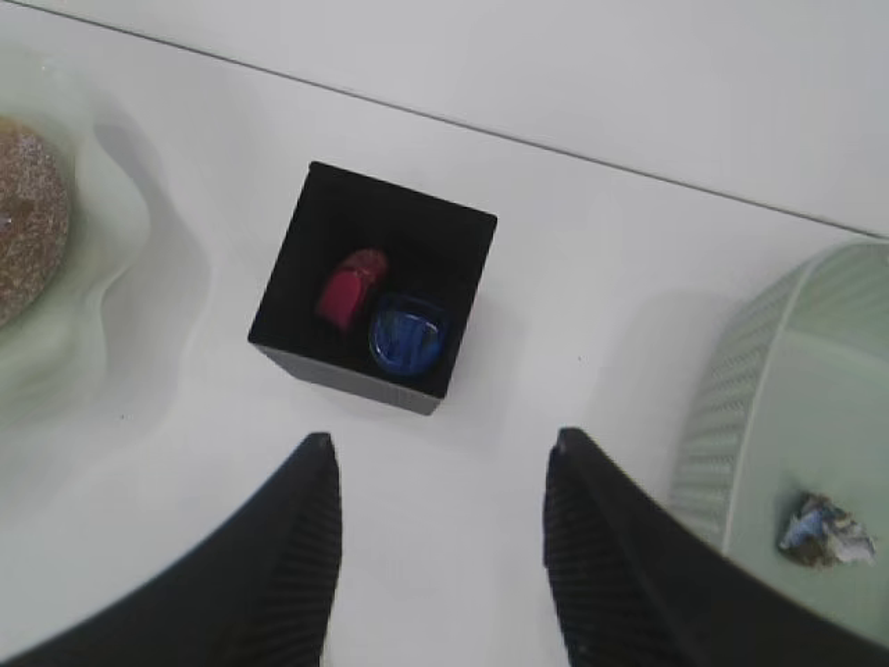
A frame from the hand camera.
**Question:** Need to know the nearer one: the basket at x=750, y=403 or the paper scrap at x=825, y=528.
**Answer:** the basket

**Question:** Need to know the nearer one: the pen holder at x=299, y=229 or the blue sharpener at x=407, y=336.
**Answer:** the pen holder

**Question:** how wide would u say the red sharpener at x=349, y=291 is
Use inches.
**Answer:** around 0.7 inches

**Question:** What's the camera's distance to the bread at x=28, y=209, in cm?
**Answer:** around 29.8 centimetres

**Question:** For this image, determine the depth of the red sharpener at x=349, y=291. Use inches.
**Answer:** around 11.2 inches

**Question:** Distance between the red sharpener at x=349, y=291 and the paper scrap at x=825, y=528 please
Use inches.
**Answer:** around 9.4 inches

